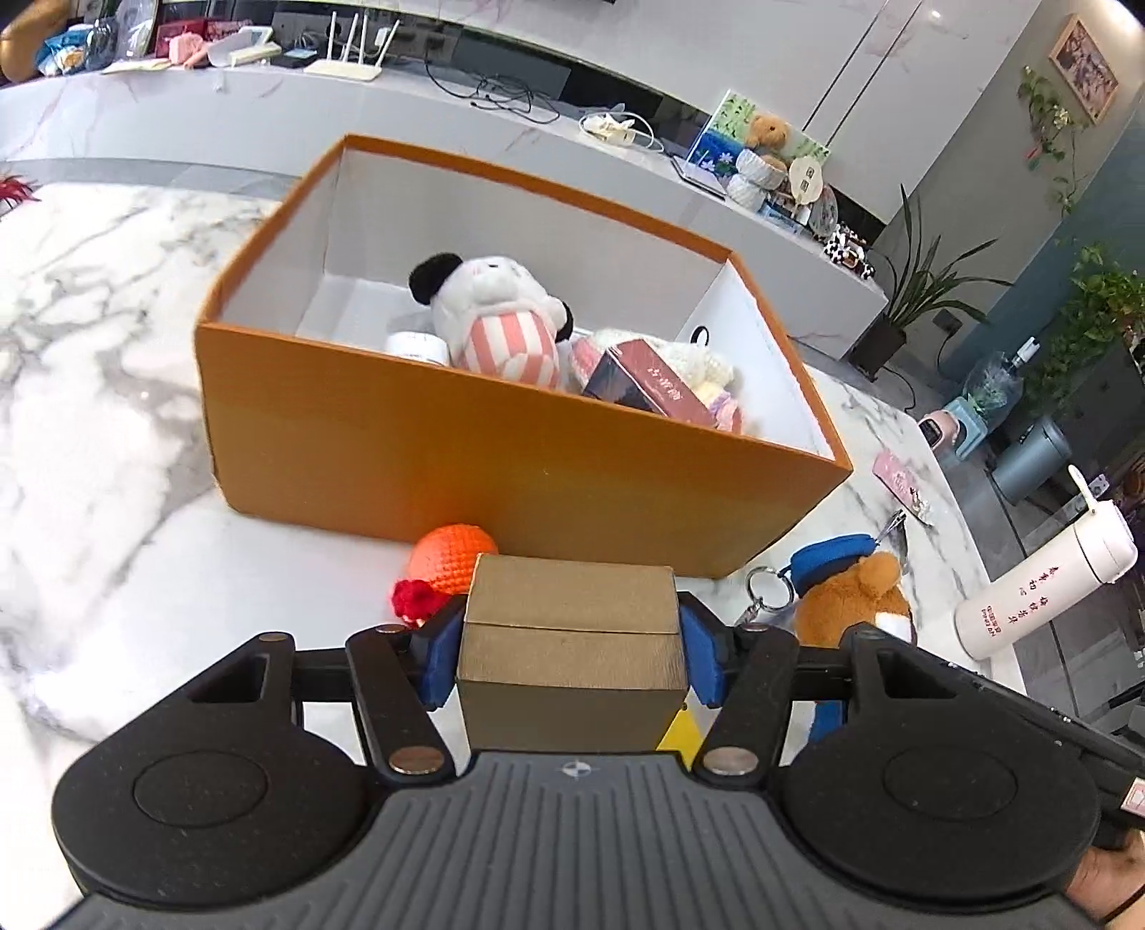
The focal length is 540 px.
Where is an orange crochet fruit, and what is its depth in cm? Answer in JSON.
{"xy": [443, 556], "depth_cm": 21.9}
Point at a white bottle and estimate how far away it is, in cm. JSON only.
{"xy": [1023, 586], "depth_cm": 33.8}
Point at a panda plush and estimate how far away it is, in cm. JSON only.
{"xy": [499, 324], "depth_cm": 29.0}
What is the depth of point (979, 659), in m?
0.382
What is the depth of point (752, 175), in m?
1.292
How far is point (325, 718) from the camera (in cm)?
19.0
